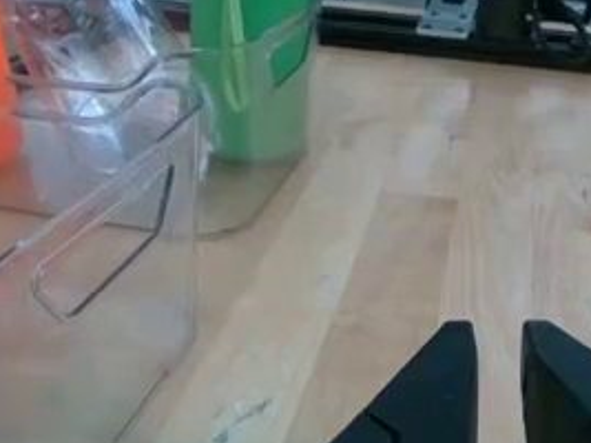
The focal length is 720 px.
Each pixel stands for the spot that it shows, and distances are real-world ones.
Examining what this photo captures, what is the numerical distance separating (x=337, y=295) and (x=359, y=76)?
321 millimetres

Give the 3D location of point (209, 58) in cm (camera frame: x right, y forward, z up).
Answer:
(-4.1, 36.8, 8.0)

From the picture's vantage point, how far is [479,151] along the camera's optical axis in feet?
1.606

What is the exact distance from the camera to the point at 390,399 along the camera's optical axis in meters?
0.077

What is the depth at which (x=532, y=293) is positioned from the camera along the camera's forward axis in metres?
0.344

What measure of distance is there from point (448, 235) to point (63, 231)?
229mm

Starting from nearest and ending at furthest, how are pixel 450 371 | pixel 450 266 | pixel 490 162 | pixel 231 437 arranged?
pixel 450 371
pixel 231 437
pixel 450 266
pixel 490 162

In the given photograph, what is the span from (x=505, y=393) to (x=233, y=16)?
0.821ft

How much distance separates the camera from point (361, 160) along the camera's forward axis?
18.95 inches

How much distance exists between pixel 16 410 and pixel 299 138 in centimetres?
25.9

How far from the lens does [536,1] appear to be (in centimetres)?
65.8

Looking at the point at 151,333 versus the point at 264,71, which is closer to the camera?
the point at 151,333

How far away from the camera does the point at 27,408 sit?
0.268 meters

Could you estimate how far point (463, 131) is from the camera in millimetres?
521

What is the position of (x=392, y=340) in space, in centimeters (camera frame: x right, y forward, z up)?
(4.4, 31.9, -5.3)

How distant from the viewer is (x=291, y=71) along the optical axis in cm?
42.0

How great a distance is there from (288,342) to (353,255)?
0.076 m

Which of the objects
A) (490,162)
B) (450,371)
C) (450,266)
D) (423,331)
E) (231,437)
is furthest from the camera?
(490,162)

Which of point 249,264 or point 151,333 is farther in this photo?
point 249,264

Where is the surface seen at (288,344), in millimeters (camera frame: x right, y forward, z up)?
(-2, 320, -54)

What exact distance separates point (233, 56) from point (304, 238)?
10.2 cm

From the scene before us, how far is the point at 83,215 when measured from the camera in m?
0.232

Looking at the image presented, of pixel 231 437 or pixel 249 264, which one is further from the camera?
pixel 249 264
